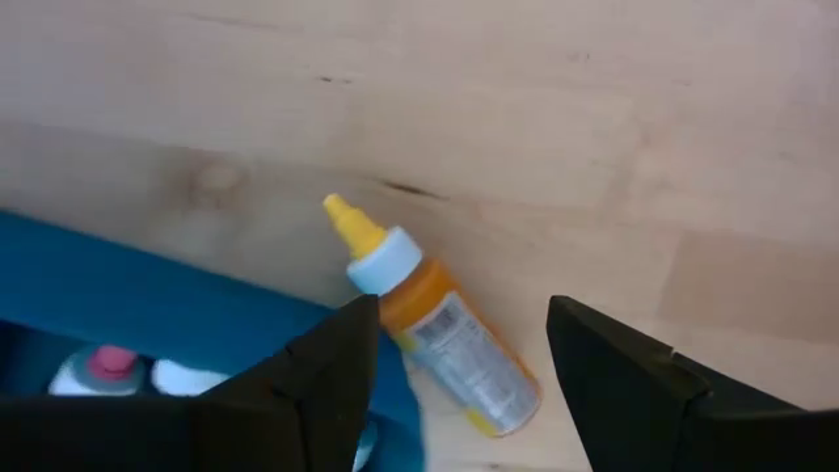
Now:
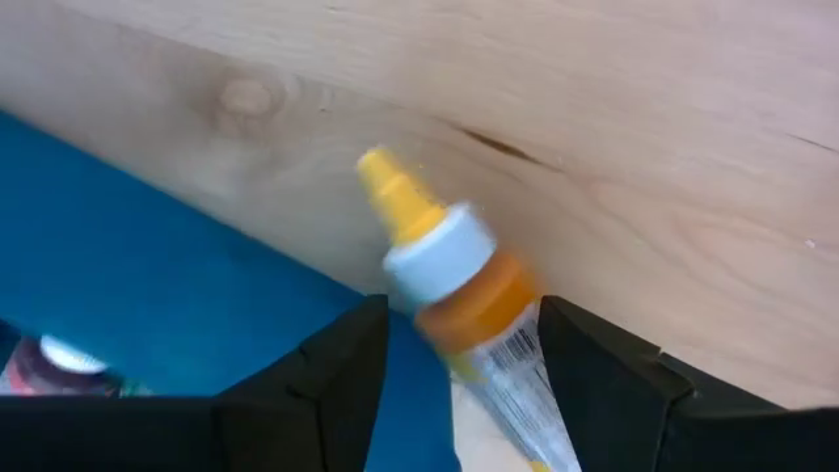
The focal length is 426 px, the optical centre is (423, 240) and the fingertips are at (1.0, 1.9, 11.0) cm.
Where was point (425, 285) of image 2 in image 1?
[376, 284]
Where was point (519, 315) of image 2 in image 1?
[443, 299]
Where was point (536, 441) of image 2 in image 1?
[464, 391]
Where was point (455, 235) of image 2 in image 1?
[395, 247]
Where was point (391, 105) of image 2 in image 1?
[328, 170]
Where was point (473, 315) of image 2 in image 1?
[410, 302]
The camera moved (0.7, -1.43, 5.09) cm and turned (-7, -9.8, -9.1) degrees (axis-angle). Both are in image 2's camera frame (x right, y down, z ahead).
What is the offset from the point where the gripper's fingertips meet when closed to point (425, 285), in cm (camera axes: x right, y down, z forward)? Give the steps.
Match in image 1: (376, 284)
Lens distortion: small
Without the rotation = (376, 284) rotated by (7, 9.8, 9.1) degrees = (447, 230)
Disparity in y = 230 - 285 = -55 px
Pixels from centre = 230 - 240 = -10 px
Depth = (focal length · move down - pixels from centre · move ahead) / disparity = (426 · (-1.43) - (-10) · 5.09) / (-55) = (-609.18 - (-50.9)) / (-55) = -558.28 / (-55) = 10.2 cm
Right of the camera = (x - centre x) · depth / focal length = (425 - 423) · 10.2 / 426 = 0.0 cm
Down from the camera = (y - centre y) · depth / focal length = (285 - 240) · 10.2 / 426 = 1.1 cm
From the fingertips = (right, down, depth) - fingertips = (0.0, 1.1, 10.2) - (1.0, 1.9, 11.0) = (-1.0, -0.8, -0.8) cm
Between the fingers? maybe
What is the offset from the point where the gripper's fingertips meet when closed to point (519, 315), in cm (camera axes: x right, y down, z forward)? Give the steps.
Match in image 1: (443, 299)
Lens distortion: small
Without the rotation = (443, 299) rotated by (7, 9.8, 9.1) degrees = (511, 256)
Disparity in y = 256 - 315 = -59 px
Pixels from centre = 256 - 240 = 16 px
Depth = (focal length · move down - pixels from centre · move ahead) / disparity = (426 · (-1.43) - 16 · 5.09) / (-59) = (-609.18 - 81.44) / (-59) = -690.62 / (-59) = 11.7 cm
Right of the camera = (x - centre x) · depth / focal length = (519 - 423) · 11.7 / 426 = 2.6 cm
Down from the camera = (y - centre y) · depth / focal length = (315 - 240) · 11.7 / 426 = 2.1 cm
From the fingertips = (right, down, depth) - fingertips = (2.6, 2.1, 11.7) - (1.0, 1.9, 11.0) = (1.6, 0.2, 0.7) cm
Between the fingers? maybe
